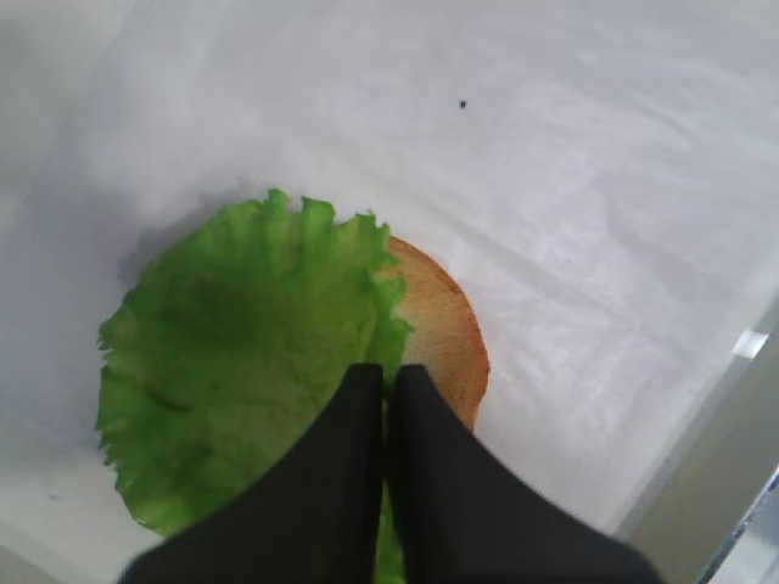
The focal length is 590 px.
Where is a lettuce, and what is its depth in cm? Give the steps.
Position in the image: (233, 366)
Edges: (101, 443), (388, 240)
Apparent size = √((388 − 101)² + (443 − 240)²) = 352 px
Actual size ≈ 9.7 cm
Depth = focal length × actual size / apparent size = 590 × 9.7 / 352 = 16.3 cm
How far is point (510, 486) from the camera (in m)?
0.074
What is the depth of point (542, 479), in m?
0.181
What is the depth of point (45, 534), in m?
0.190
